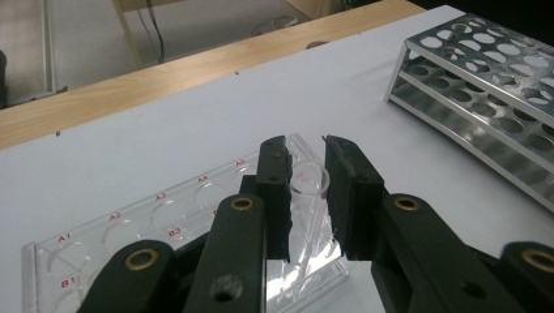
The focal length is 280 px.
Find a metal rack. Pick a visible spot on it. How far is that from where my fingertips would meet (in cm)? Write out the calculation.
Where the fingertips would meet: at (302, 161), depth ~ 11.2 cm
Metal rack: at (460, 61), depth ~ 23.9 cm
Ahead = object depth - fingertip depth = 23.9 - 11.2 = 12.7 cm
Right of the fingertips ~ 14.6 cm
Down from the fingertips ~ -8.3 cm
Straight-line distance = sqrt(ahead**2 + right**2 + down**2) = sqrt(12.7**2 + 14.6**2 + (-8.3)**2) = 21.1 cm
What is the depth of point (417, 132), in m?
0.29
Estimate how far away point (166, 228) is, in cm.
14.3
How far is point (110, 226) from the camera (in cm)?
14.3
